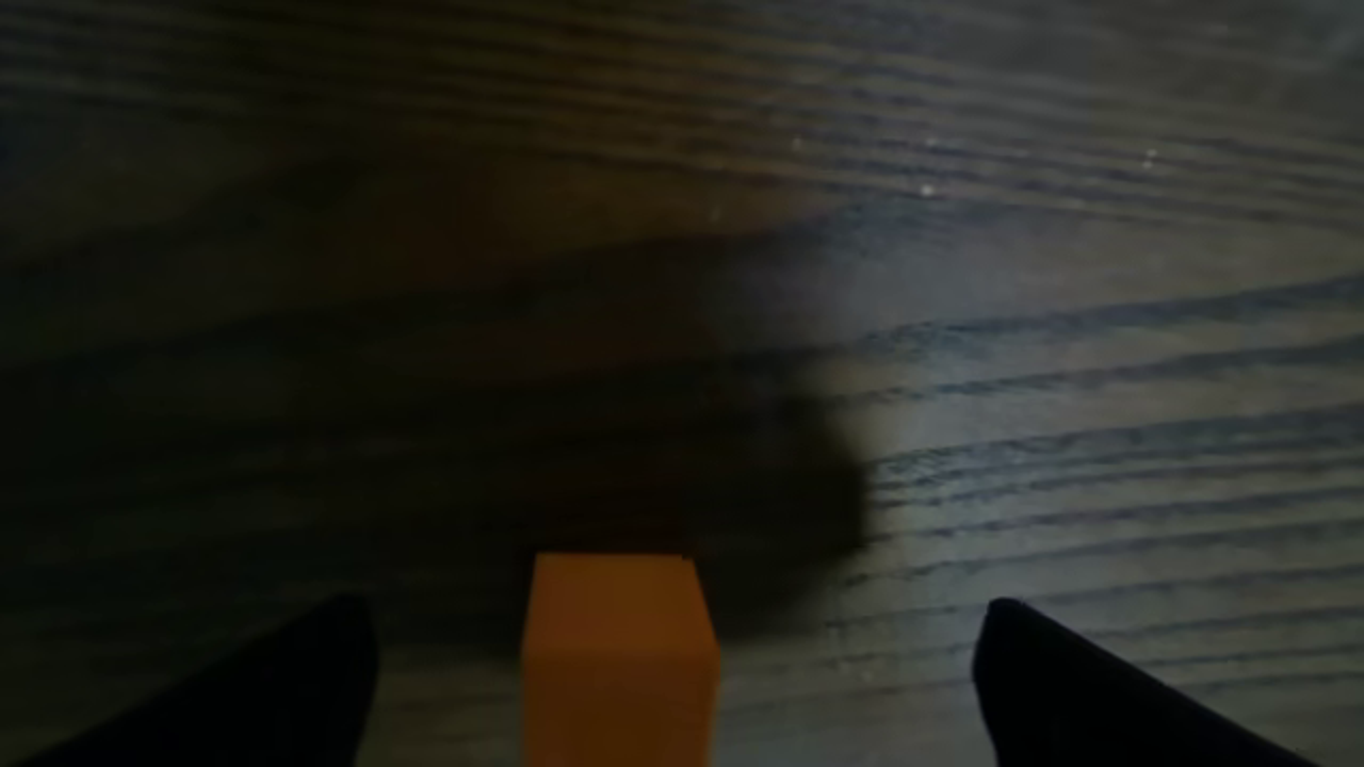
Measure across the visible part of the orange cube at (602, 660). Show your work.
Real size ≈ 2.4 cm
Endpoints: (521, 660), (719, 660)
Size in pixels = 719 - 521 = 198 px
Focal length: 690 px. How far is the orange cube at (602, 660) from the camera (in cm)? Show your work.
Depth = focal length · real size / size in pixels = 690 · 2.4 / 198 = 8.4 cm
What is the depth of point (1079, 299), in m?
0.111
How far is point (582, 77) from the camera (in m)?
0.096
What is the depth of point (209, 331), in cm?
9.8
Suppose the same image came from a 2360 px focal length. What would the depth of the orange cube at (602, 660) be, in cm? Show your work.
Depth = focal length · real size / size in pixels = 2360 · 2.4 / 198 = 28.6 cm
